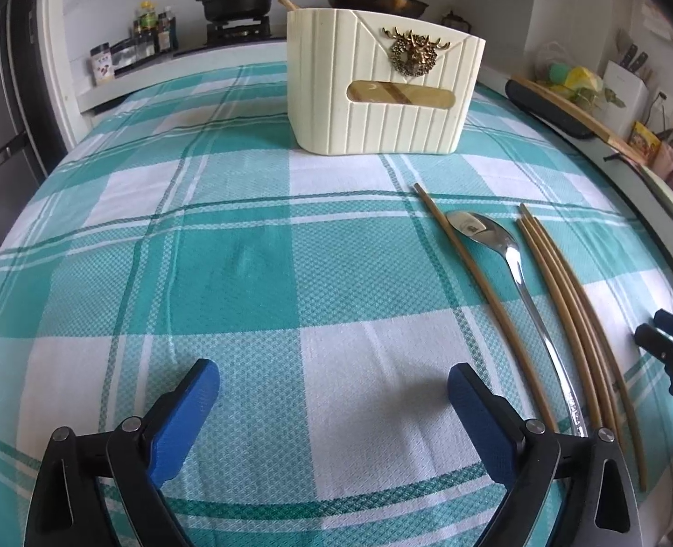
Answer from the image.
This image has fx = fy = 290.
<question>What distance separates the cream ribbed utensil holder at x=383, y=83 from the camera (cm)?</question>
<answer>Its depth is about 18 cm.</answer>
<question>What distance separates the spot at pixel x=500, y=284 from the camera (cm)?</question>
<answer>Its depth is about 15 cm.</answer>
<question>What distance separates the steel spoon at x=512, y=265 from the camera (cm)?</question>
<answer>Its depth is about 14 cm.</answer>
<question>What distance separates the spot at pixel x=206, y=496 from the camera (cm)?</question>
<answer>Its depth is about 8 cm.</answer>
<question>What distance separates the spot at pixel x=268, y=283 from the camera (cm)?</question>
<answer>Its depth is about 14 cm.</answer>
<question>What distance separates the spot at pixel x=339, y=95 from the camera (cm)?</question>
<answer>Its depth is about 19 cm.</answer>
